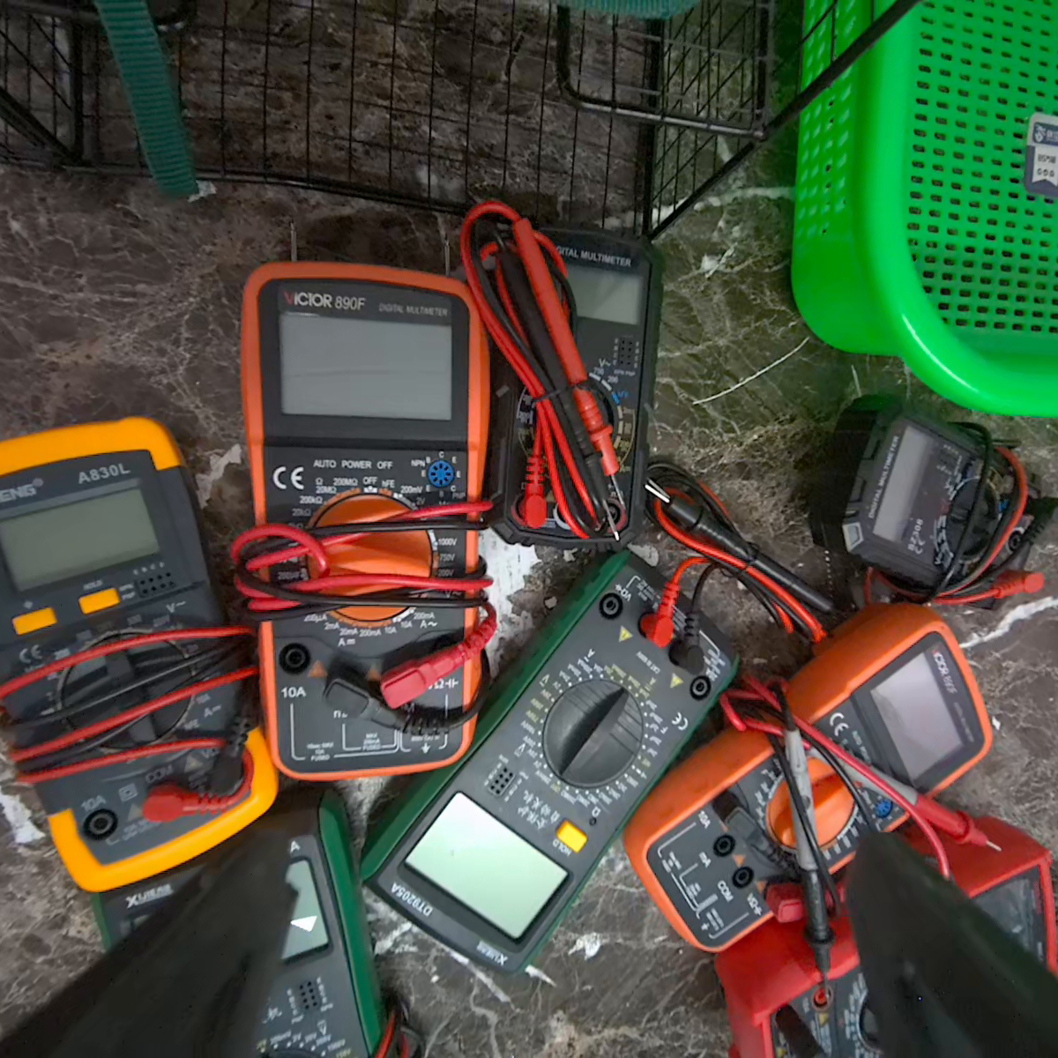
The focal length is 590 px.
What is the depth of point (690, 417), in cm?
27.6
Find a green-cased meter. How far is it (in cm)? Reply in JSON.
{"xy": [484, 850], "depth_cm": 24.6}
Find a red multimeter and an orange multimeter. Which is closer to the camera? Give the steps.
Red multimeter: at (784, 1019), depth ≈ 25.1 cm
Orange multimeter: at (361, 339), depth ≈ 20.1 cm
Compare the depths: 20.1 < 25.1
Closer to the camera: orange multimeter
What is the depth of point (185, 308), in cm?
22.5
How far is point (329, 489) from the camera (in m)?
0.202
